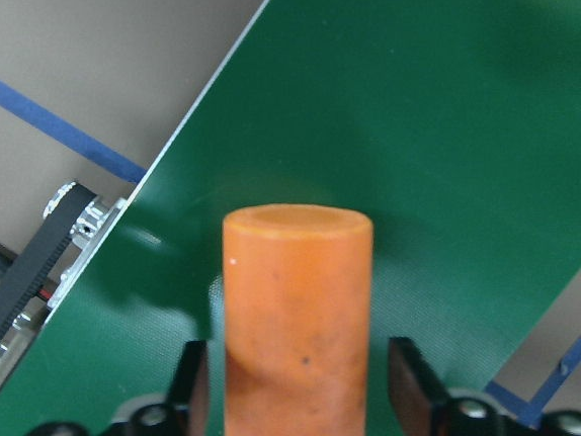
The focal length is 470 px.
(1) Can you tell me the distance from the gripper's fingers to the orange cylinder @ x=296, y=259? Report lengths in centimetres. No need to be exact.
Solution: 5
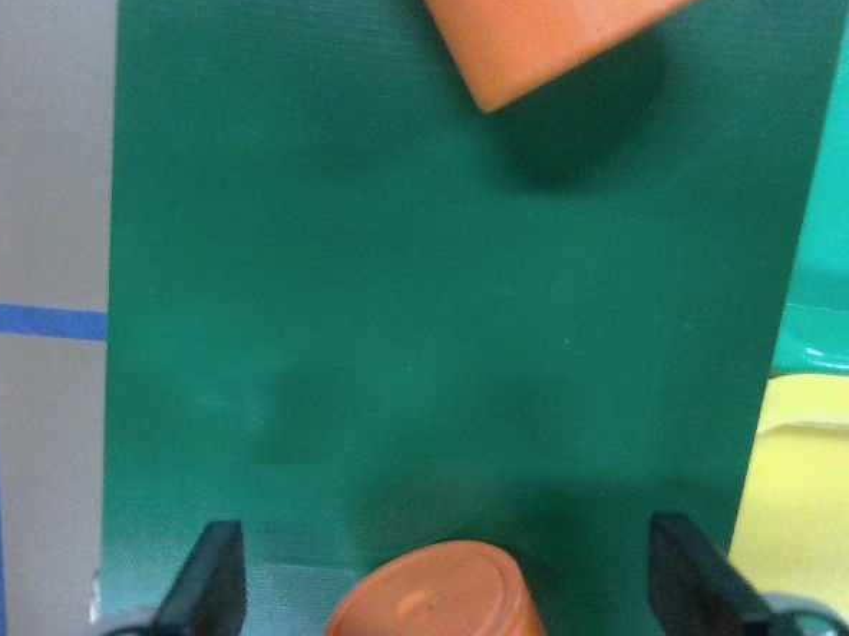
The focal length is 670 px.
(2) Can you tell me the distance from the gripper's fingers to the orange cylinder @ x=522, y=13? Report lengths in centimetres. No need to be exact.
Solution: 12
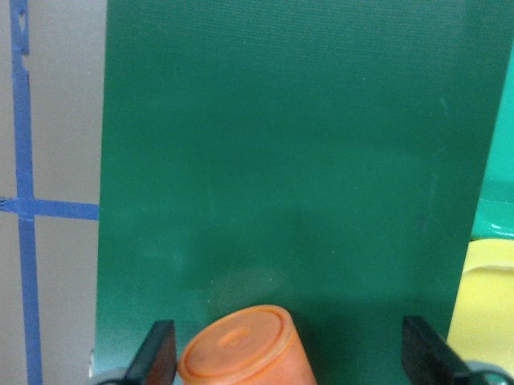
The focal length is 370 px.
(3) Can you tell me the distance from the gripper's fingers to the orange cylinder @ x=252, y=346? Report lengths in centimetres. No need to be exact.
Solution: 3
